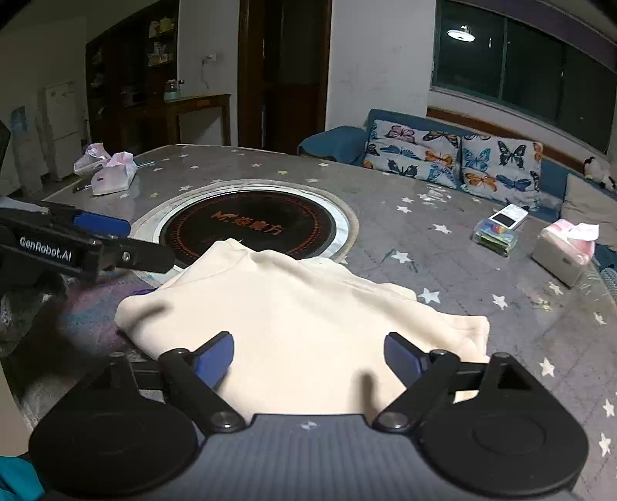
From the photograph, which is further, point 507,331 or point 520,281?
point 520,281

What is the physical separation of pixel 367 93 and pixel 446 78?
97.0 cm

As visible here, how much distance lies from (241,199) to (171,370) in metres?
0.40

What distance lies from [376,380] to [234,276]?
0.15 m

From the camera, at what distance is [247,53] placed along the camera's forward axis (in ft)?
6.60

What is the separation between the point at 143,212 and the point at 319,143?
1.21 metres

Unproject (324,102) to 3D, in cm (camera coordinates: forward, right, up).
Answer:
(202.0, 12.4, 131.0)

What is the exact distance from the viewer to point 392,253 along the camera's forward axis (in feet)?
1.08

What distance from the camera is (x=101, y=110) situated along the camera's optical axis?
112.52 inches

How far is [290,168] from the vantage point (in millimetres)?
573

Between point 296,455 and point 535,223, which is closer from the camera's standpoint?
point 296,455

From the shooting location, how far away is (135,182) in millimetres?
517

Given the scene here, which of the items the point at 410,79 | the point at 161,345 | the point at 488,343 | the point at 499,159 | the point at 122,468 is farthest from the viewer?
the point at 410,79

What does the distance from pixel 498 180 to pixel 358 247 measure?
1.76 meters

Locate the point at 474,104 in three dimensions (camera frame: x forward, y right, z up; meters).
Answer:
(1.835, 1.405, 1.372)

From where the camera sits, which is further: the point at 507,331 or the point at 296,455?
the point at 507,331

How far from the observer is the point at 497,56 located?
5.455 feet

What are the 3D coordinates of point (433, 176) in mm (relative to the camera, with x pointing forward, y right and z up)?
(1554, 754, 547)

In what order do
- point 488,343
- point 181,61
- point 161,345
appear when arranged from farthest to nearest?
point 181,61, point 488,343, point 161,345

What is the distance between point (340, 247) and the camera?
33.5cm

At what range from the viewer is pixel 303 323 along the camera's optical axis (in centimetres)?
21.1

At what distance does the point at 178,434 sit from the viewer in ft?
0.14

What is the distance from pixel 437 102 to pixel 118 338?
2574 mm
